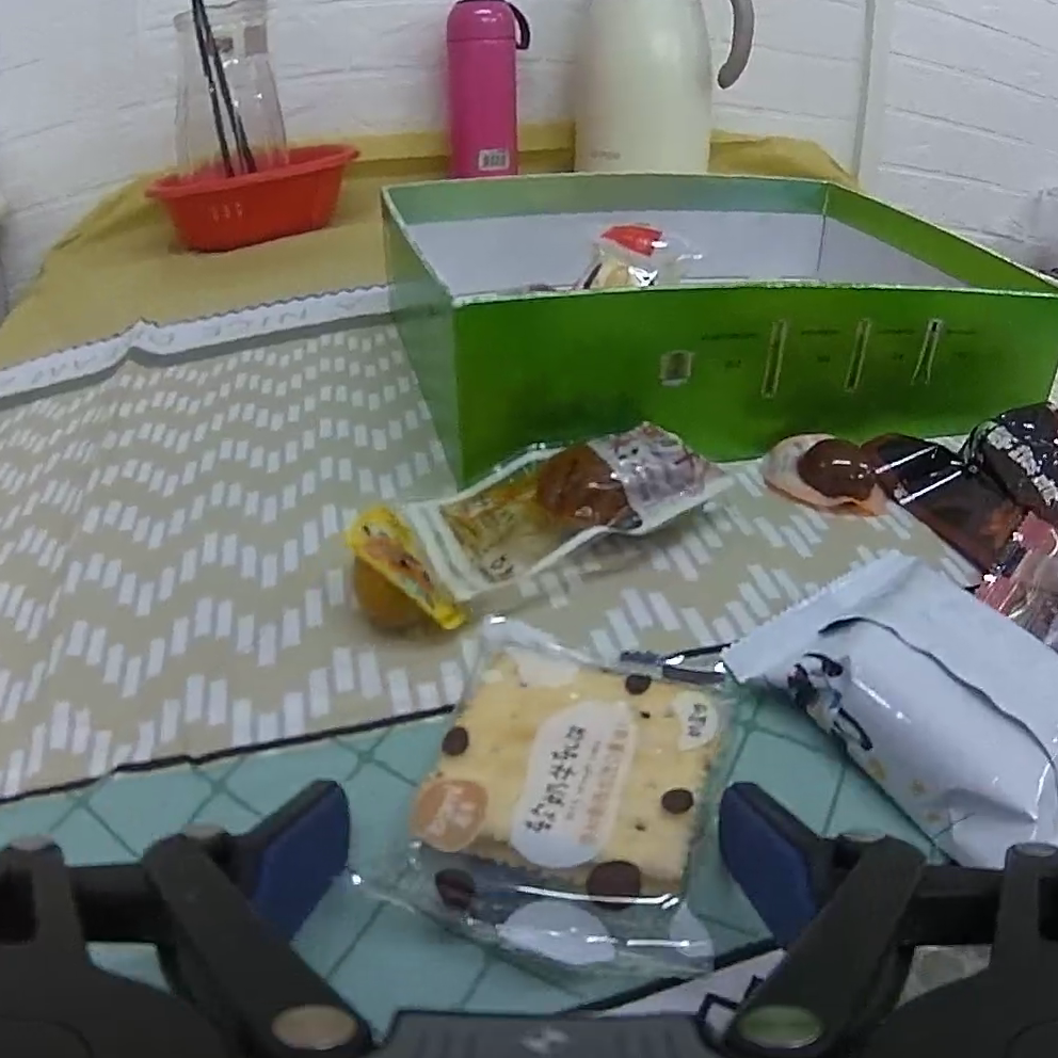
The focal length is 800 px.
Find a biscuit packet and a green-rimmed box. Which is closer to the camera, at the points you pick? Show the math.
Biscuit packet: pixel (559, 815), depth ≈ 15.2 cm
Green-rimmed box: pixel (826, 309), depth ≈ 25.3 cm
Compare the depths: 15.2 < 25.3
Closer: biscuit packet
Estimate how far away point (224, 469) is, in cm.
28.2
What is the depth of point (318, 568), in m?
0.236
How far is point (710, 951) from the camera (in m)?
0.144
